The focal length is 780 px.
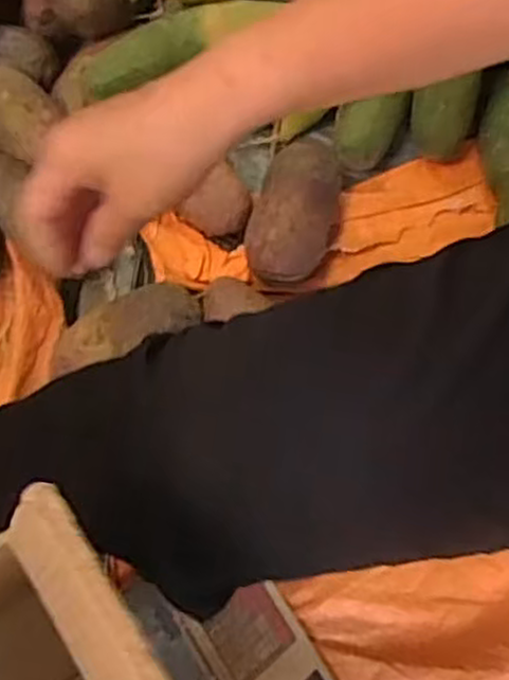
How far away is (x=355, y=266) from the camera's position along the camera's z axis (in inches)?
28.52

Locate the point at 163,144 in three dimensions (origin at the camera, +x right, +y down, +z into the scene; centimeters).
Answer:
(-4.2, -9.1, 35.4)

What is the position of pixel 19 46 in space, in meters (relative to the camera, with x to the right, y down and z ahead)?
(-0.216, -0.271, 0.698)

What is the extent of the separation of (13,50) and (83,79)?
10.1cm

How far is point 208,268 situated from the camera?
71.3 centimetres

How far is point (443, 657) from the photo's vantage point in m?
0.643

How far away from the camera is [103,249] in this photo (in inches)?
16.03

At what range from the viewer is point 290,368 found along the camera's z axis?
33.2 centimetres

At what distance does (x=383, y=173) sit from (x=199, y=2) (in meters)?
0.235

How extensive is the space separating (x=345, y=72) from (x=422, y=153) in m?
0.429

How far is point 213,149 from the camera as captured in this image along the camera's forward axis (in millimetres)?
359

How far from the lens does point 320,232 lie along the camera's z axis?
67.4 centimetres

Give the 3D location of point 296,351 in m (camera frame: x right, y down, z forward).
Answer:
(0.018, 0.004, 0.334)

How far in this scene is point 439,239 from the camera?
0.733 metres

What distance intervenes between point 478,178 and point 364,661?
43.6 centimetres

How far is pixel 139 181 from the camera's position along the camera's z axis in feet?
1.196

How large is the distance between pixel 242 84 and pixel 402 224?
16.63 inches
